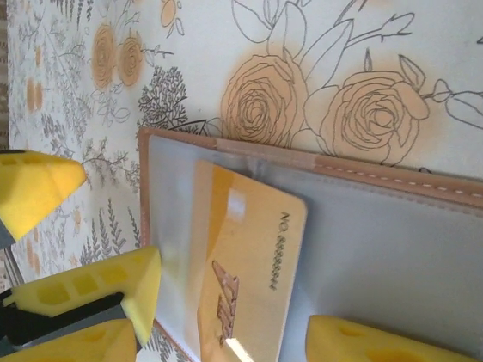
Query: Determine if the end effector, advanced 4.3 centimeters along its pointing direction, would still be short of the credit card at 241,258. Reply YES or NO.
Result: NO
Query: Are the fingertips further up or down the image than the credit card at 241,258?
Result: down
